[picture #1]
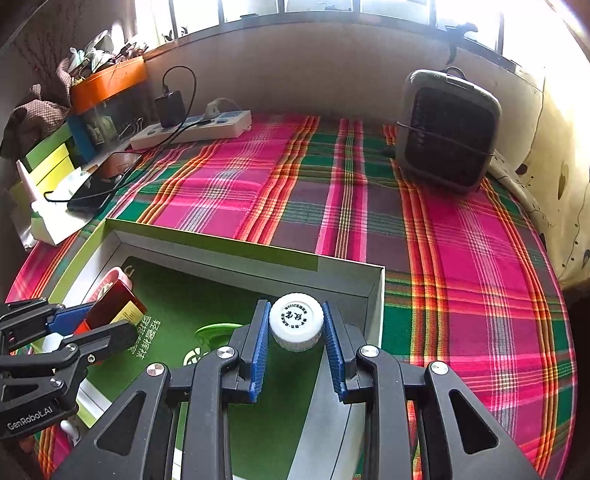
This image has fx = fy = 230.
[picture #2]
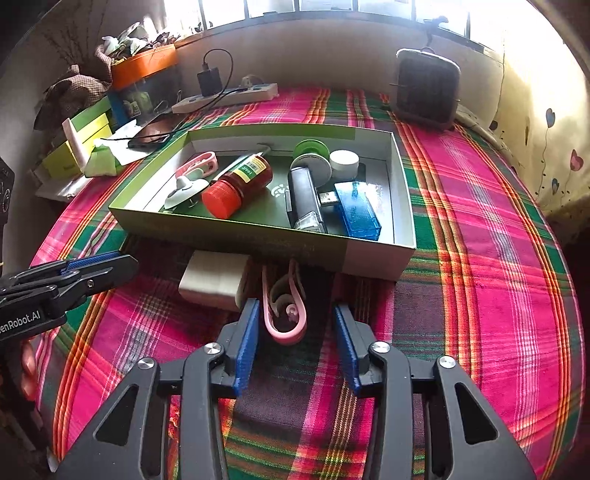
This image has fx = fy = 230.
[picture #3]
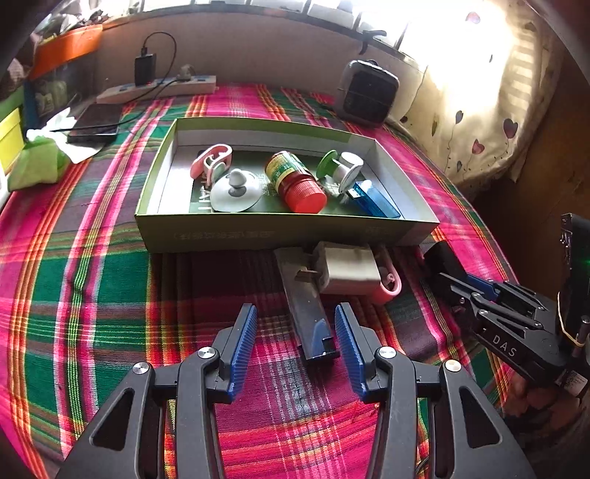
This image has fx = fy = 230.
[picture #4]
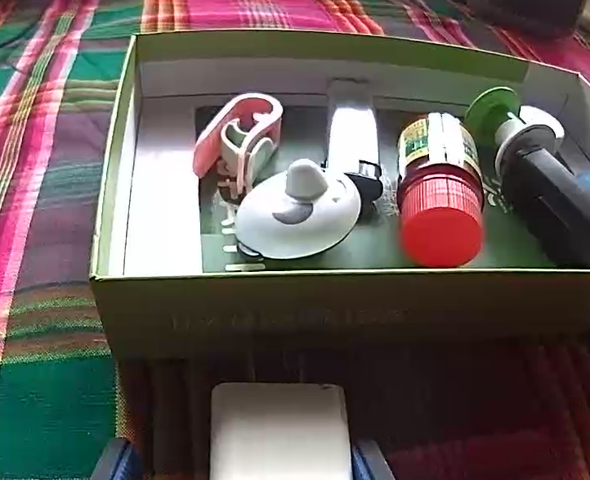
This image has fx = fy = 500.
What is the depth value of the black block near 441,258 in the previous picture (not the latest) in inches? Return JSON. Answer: {"estimate_in": 7.0}
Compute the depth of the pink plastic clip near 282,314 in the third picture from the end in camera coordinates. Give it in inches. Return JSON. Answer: {"estimate_in": 4.9}
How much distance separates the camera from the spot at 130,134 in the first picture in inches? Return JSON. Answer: {"estimate_in": 18.2}
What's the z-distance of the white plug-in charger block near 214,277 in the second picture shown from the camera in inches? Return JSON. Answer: {"estimate_in": 4.9}
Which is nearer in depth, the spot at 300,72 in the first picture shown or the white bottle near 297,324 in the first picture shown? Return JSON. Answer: {"estimate": "white bottle near 297,324 in the first picture shown"}
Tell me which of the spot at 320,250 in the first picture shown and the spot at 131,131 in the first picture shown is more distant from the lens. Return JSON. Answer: {"estimate": "spot at 131,131 in the first picture shown"}
